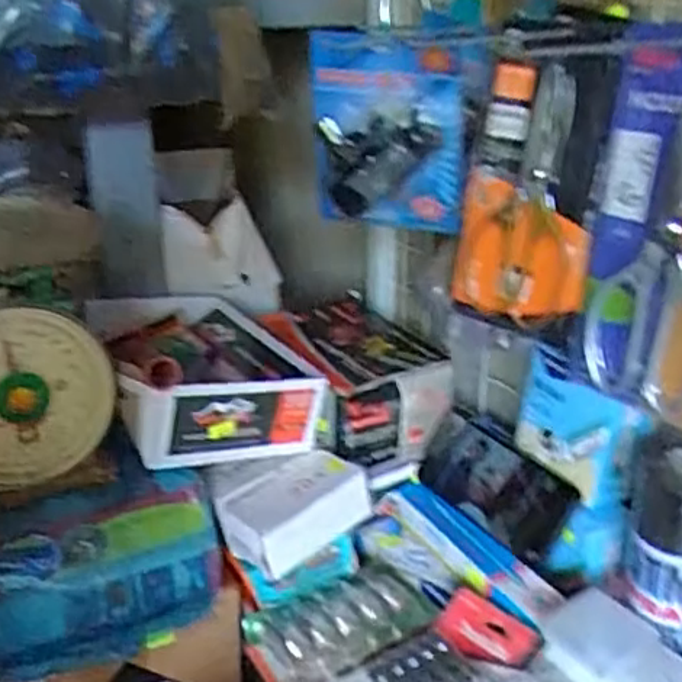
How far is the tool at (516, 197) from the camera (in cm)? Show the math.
Edge pixels: (556, 63), (516, 326)
Physical span parallel to the image plane ≈ 21.0 cm
Span in pixels = √((556 - 516)² + (326 - 63)²) = 266 px
Focal length ≈ 830 px
Distance from the camera = focal length × physical span / span in pixels = 830 × 21.0 / 266 = 65.5 cm
